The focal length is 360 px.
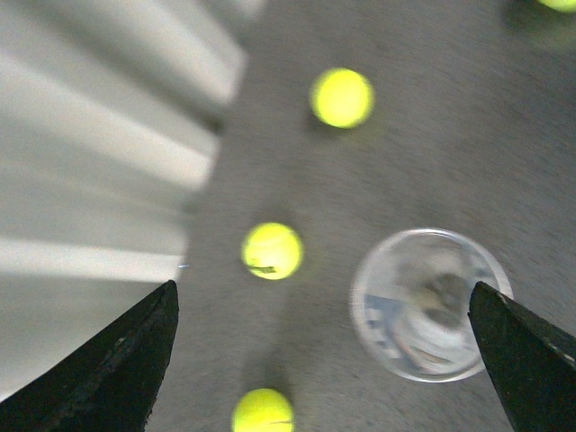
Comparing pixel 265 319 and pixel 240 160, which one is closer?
pixel 265 319

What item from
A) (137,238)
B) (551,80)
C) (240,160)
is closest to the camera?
(551,80)

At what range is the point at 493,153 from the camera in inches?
14.88

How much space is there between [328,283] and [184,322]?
0.231 metres

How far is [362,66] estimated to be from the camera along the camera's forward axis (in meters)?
0.475

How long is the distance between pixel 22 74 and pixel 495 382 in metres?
0.422

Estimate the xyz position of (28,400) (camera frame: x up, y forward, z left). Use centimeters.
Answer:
(-3.1, 6.0, 4.4)

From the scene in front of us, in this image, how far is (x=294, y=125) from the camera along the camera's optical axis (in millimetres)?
510

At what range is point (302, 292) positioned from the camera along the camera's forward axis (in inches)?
17.46

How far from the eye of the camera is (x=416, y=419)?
13.88 inches

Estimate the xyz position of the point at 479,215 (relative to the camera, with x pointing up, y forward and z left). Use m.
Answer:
(0.006, 0.370, -0.199)

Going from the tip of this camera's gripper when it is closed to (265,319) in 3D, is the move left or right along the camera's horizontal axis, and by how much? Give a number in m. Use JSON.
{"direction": "left", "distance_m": 0.036}

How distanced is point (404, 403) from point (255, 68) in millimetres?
509

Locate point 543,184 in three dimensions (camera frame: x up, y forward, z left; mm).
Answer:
(36, 351, -252)

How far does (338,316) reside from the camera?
415mm

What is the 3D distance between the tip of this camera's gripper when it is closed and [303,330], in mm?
348

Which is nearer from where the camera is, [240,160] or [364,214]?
[364,214]

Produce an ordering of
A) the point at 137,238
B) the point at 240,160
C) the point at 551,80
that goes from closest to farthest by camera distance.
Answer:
1. the point at 551,80
2. the point at 137,238
3. the point at 240,160

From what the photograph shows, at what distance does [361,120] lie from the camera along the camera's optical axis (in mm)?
457

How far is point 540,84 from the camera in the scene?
1.229 feet

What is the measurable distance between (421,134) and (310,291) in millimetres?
227

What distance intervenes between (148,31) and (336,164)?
281 millimetres

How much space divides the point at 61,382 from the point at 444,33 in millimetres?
506

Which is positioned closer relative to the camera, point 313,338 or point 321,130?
point 313,338

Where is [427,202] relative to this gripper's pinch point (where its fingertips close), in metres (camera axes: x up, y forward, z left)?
(0.043, 0.296, -0.146)

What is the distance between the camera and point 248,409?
382mm

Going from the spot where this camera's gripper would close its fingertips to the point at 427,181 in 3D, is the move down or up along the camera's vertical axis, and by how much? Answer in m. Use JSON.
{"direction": "up", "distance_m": 0.066}
